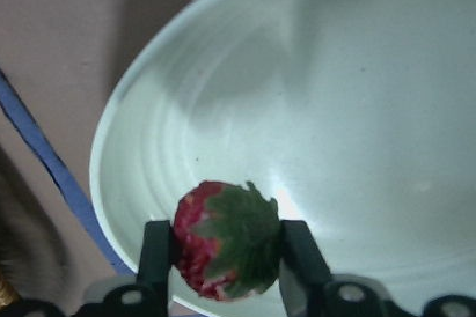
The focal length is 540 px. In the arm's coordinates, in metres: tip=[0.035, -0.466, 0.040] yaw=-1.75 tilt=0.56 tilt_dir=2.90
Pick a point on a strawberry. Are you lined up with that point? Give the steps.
Strawberry: pixel (227, 226)
Going straight down, the gripper lands at: (227, 157)
Error right in the picture ~ -0.001 m
Error up in the picture ~ 0.023 m (as if seen from straight overhead; perspective puts the point's pixel below the landing spot)
Picture right, in the arm's axes = (cos(yaw), sin(yaw)) = (cos(-1.75), sin(-1.75)) = (-0.178, -0.984)
Picture up, in the arm's axes = (-sin(yaw), cos(yaw)) = (0.984, -0.178)
Move = error right * picture right + error up * picture up = -0.001 * (-0.178, -0.984) + 0.023 * (0.984, -0.178) = (0.023, -0.003) m
Goal = tip + move = (0.035, -0.466) + (0.023, -0.003) = (0.058, -0.469) m
Length of the move = sqrt(0.023**2 + (-0.003)**2) = 0.023 m
Lined up (within 0.02 m)? 0.023 >= 0.02, so no
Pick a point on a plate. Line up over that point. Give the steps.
Plate: pixel (360, 75)
Going straight down, the gripper lands at: (227, 157)
Error right in the picture ~ 0.037 m
Error up in the picture ~ 0.035 m
Picture right, in the arm's axes = (cos(yaw), sin(yaw)) = (cos(-1.75), sin(-1.75)) = (-0.178, -0.984)
Picture up, in the arm's axes = (-sin(yaw), cos(yaw)) = (0.984, -0.178)
Move = error right * picture right + error up * picture up = 0.037 * (-0.178, -0.984) + 0.035 * (0.984, -0.178) = (0.028, -0.043) m
Goal = tip + move = (0.035, -0.466) + (0.028, -0.043) = (0.063, -0.509) m
Length of the move = sqrt(0.028**2 + (-0.043)**2) = 0.051 m
Lined up before moving (within 0.02 m)? 0.051 >= 0.02, so no
